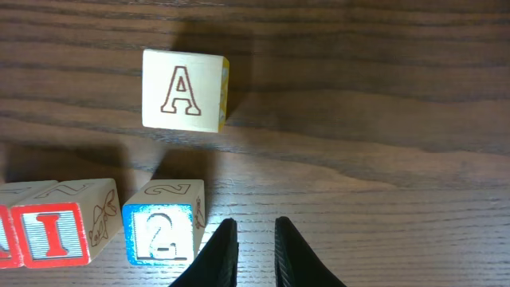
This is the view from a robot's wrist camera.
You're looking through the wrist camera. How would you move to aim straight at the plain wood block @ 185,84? left: 2.5cm and up: 5.1cm
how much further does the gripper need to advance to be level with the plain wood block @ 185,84 2.6cm
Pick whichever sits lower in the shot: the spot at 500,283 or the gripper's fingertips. the spot at 500,283
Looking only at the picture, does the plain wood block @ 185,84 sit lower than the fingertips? no
